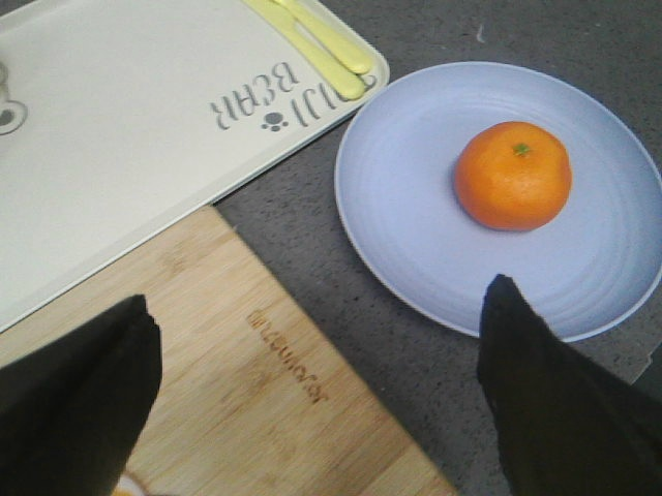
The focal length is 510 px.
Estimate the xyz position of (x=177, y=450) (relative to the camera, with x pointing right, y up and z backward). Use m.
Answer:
(-0.085, -0.124, -0.281)

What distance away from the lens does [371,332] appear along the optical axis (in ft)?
1.07

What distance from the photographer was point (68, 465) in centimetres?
7.4

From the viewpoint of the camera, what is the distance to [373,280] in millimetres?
343

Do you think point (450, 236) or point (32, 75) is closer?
point (450, 236)

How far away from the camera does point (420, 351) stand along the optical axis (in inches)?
12.64

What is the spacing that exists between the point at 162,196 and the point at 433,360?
22.2 centimetres

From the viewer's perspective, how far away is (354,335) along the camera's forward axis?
12.80 inches

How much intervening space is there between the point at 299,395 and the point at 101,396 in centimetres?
22.5

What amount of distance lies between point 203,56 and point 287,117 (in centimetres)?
10.2

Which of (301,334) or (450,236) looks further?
(450,236)

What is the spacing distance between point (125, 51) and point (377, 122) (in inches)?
9.25

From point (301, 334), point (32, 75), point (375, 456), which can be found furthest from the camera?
point (32, 75)

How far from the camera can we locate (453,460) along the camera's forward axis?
0.29 meters

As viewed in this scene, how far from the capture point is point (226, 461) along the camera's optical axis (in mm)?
279

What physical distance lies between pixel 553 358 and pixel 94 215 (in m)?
0.35

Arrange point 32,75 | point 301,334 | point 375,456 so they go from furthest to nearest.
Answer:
point 32,75
point 301,334
point 375,456

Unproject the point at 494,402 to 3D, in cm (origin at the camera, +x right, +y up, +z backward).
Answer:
(3.2, -3.5, -10.0)

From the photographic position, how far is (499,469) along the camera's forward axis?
29.0 cm

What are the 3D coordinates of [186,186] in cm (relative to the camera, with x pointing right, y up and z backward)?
(-10.8, 2.9, -37.8)

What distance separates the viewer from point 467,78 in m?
0.40

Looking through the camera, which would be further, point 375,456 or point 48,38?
point 48,38

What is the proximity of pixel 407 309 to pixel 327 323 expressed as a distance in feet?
0.17
